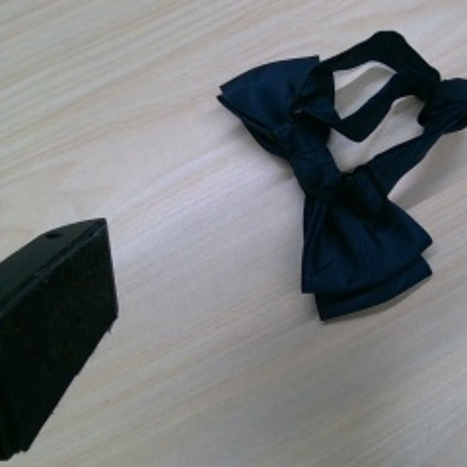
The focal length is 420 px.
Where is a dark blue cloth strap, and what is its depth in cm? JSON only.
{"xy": [368, 242], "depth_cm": 16.2}
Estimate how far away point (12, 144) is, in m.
0.203
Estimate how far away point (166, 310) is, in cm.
17.6
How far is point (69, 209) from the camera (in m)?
0.191
